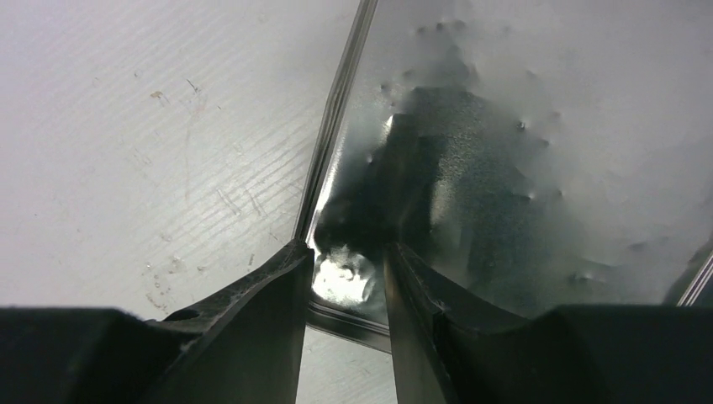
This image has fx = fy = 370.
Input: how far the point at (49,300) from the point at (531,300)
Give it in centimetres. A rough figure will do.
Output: 24 cm
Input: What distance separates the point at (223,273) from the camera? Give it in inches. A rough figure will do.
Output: 7 in
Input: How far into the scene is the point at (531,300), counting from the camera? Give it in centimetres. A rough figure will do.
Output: 17 cm
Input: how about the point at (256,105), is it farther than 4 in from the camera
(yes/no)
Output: Yes
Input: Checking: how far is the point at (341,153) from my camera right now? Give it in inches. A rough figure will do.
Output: 6 in
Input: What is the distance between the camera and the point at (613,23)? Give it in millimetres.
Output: 147 mm
